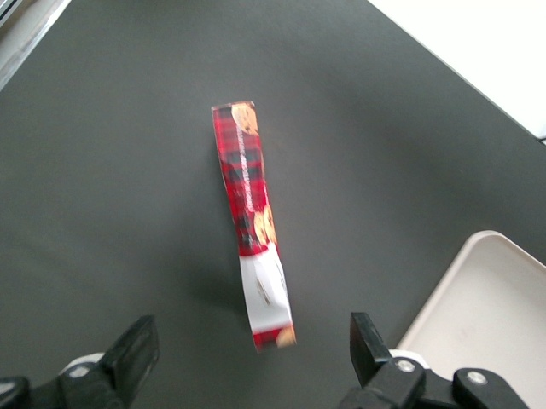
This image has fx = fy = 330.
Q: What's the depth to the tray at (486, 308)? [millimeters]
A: 416 mm
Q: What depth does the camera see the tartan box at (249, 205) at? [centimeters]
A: 30.9 cm
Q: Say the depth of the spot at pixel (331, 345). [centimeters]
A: 39.7 cm
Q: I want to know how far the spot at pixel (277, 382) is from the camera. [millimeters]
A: 392 mm
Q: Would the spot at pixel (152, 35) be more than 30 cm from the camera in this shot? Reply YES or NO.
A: YES
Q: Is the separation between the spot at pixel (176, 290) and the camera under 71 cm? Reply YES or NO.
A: YES
